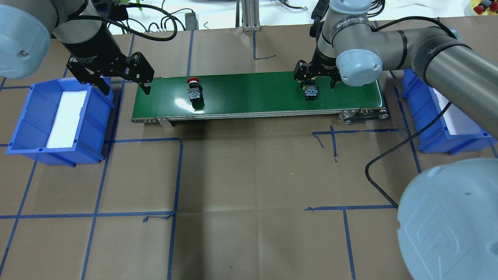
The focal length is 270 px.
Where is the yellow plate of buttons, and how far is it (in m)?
(480, 7), 1.125 m
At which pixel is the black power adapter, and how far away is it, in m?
(192, 23), 1.209 m
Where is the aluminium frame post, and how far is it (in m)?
(250, 11), 0.987 m
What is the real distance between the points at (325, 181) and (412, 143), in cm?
30.6
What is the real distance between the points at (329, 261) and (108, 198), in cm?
66.7
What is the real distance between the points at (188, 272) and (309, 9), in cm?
113.6
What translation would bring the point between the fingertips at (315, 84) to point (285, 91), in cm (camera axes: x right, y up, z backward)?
-8.5, -1.0, -4.9
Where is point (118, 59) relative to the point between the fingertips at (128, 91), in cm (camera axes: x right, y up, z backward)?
2.7, 3.9, 10.0
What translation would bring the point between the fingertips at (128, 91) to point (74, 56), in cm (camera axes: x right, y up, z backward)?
-2.9, 3.3, 13.7
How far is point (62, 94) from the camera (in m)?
0.951
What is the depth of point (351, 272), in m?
0.710
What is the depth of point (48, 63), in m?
1.071
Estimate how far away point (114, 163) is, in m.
0.870
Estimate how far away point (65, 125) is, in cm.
90.3
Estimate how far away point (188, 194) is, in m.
0.819
